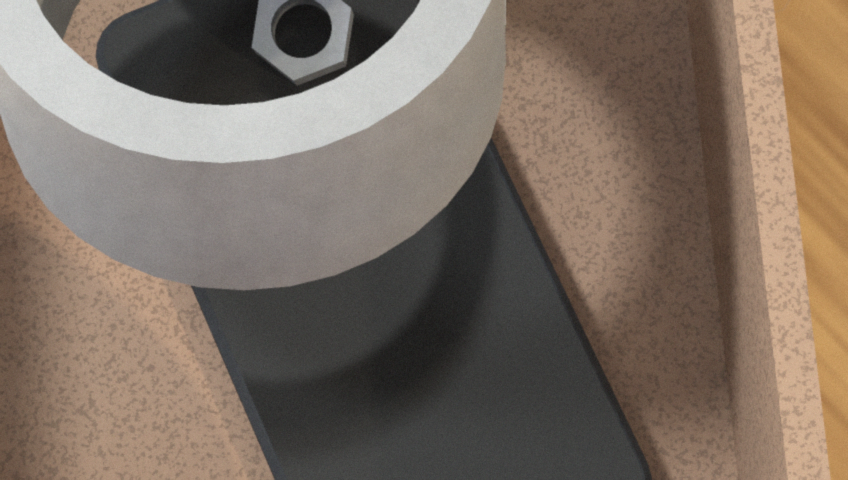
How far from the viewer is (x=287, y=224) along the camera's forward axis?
50.8 cm

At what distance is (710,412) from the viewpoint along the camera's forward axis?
578 mm

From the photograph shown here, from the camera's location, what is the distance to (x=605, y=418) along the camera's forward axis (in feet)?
1.87

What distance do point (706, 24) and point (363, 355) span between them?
9.7cm

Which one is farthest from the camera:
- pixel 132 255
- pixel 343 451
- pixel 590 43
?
pixel 590 43

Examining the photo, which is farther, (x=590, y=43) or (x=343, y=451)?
(x=590, y=43)

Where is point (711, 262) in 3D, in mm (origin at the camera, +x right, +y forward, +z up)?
(60, 589, -5)

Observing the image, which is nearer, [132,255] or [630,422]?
[132,255]

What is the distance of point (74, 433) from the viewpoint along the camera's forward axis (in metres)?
0.58

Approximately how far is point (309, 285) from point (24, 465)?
0.225ft

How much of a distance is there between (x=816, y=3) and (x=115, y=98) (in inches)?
7.30

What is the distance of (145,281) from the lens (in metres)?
0.59

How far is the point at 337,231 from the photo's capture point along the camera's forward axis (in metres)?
0.52

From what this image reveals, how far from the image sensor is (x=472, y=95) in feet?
1.69

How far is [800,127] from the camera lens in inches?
23.73

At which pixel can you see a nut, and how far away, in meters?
[311, 64], 0.585 meters

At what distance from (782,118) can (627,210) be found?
0.251ft

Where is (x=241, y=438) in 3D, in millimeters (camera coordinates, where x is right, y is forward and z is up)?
(-37, 577, -41)
